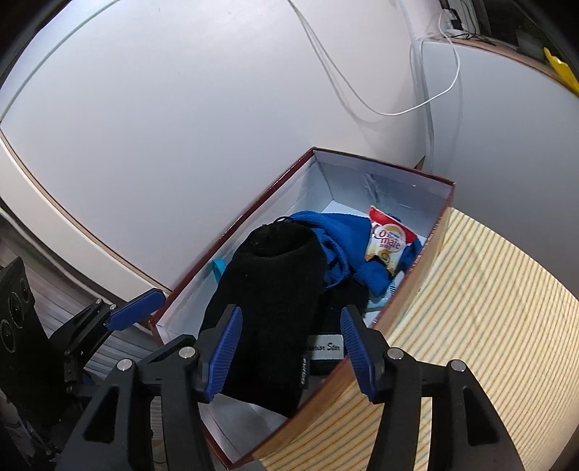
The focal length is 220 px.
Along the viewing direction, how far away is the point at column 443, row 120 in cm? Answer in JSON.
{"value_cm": 36.0}
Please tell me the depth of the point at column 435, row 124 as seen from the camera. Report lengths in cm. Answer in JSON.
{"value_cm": 38.5}
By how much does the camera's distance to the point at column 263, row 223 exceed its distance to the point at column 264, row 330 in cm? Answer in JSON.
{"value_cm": 12.8}
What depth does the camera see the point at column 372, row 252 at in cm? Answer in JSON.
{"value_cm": 20.5}
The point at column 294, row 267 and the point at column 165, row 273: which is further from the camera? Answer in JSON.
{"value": "point at column 165, row 273"}
